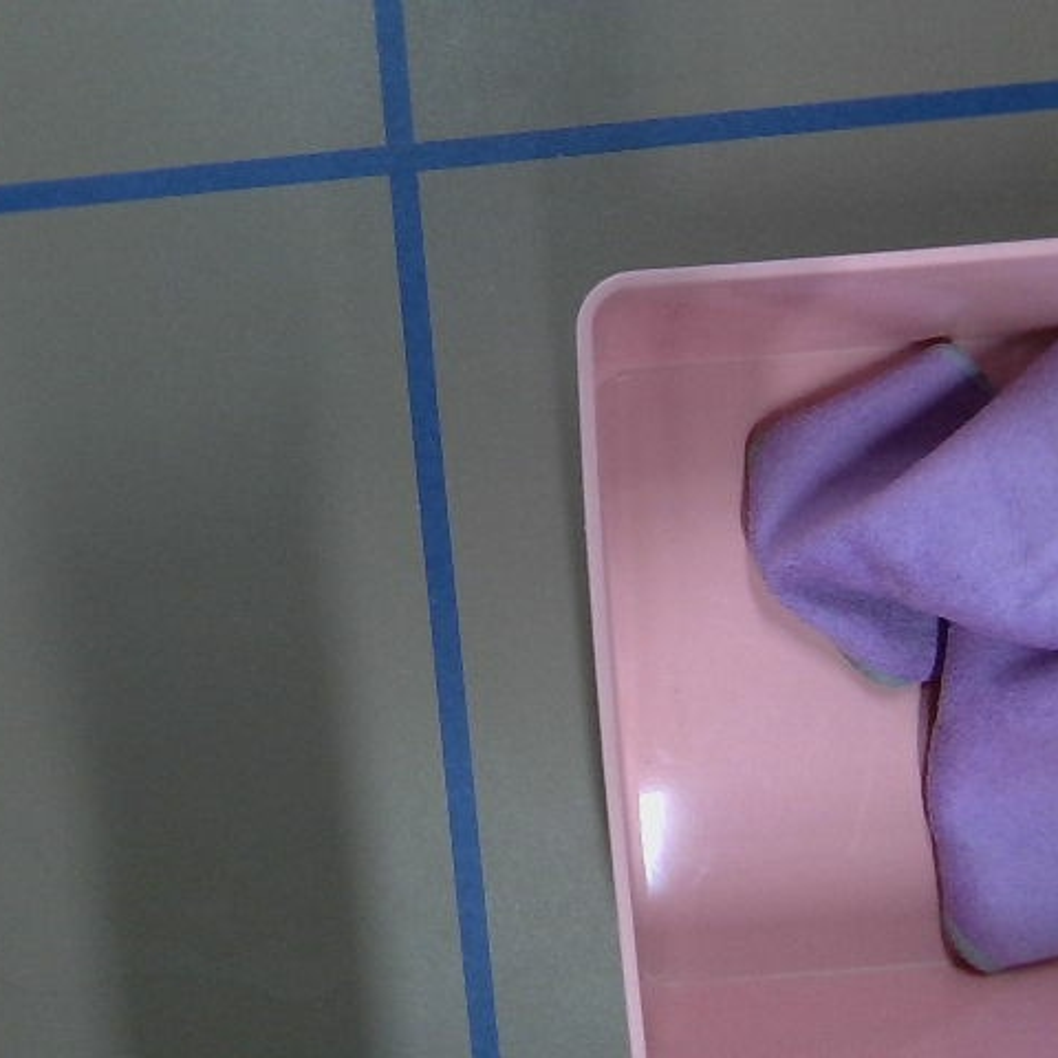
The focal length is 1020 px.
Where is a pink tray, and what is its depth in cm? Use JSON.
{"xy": [770, 843], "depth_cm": 36.3}
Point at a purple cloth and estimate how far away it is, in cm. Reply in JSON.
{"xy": [1030, 519], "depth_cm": 30.6}
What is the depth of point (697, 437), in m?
0.361
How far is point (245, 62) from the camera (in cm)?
36.2
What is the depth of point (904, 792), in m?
0.364
